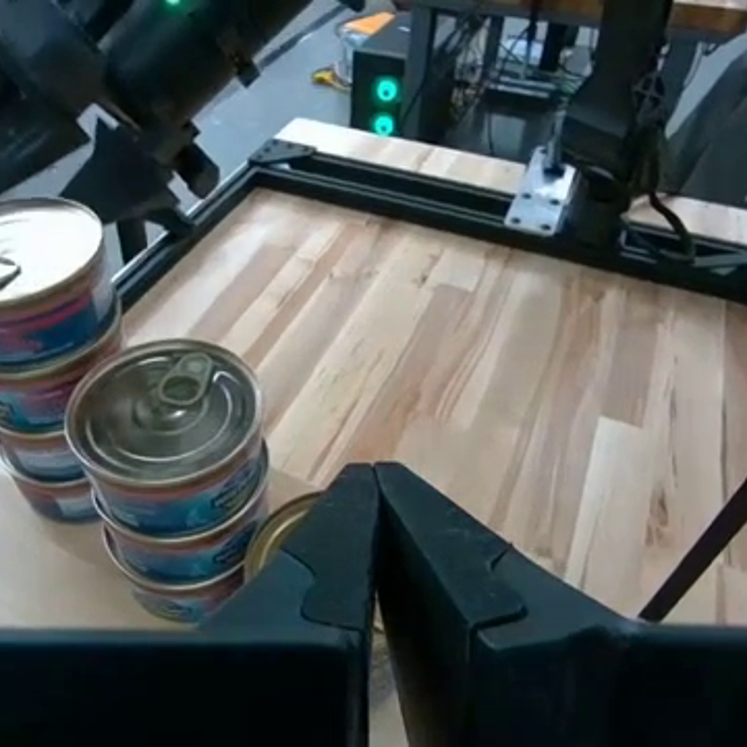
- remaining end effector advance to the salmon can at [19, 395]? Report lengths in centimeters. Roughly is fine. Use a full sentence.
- Depth-wise, along the approach, the salmon can at [19, 395] lies in front of the fingers by 20 centimeters.
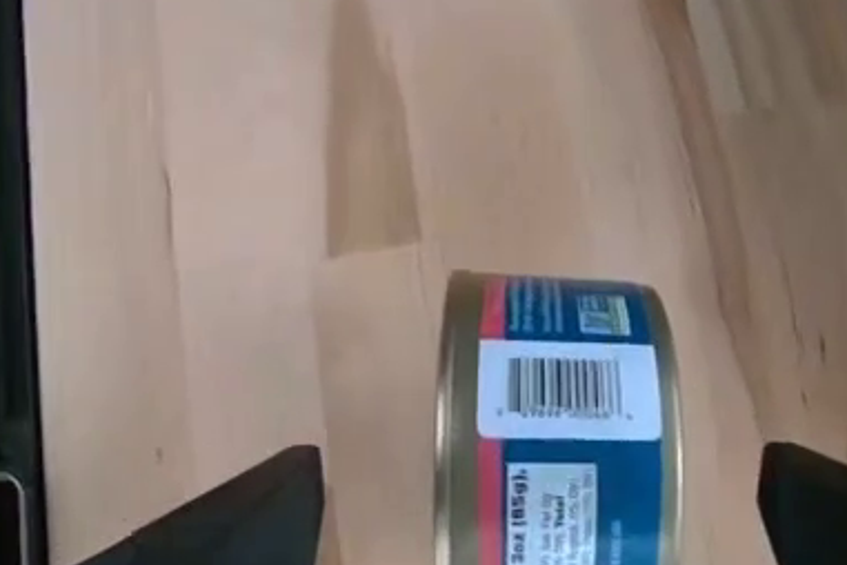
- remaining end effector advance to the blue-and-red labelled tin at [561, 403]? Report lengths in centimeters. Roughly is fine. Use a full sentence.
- Depth-wise, along the approach, the blue-and-red labelled tin at [561, 403] lies in front of the fingers by 2 centimeters.
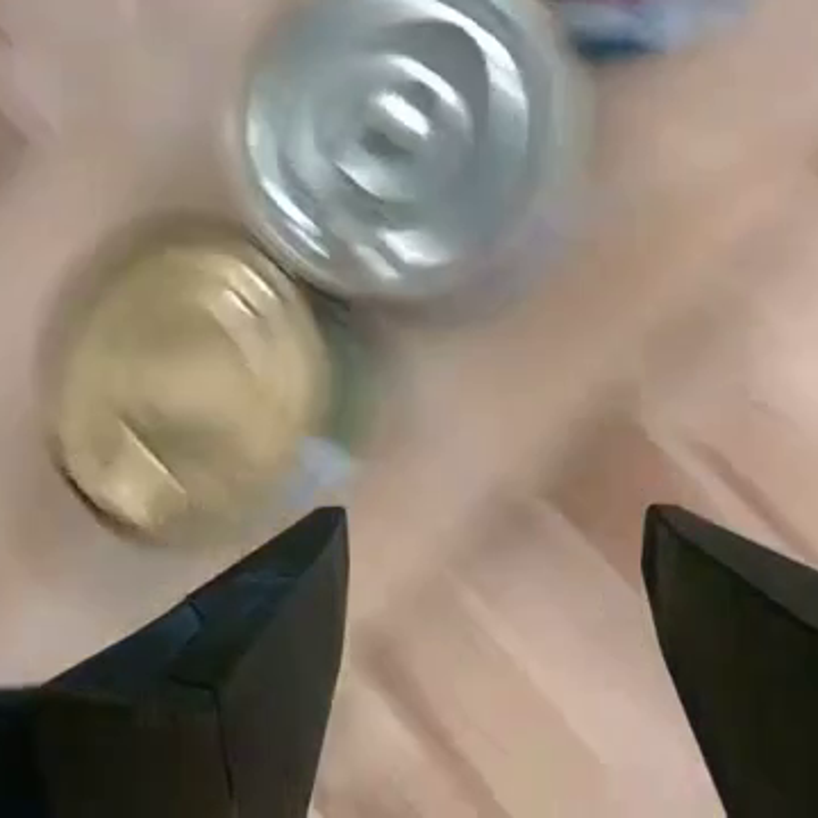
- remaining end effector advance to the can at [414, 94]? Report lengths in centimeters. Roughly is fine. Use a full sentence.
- Depth-wise, along the approach, the can at [414, 94] lies in front of the fingers by 9 centimeters.
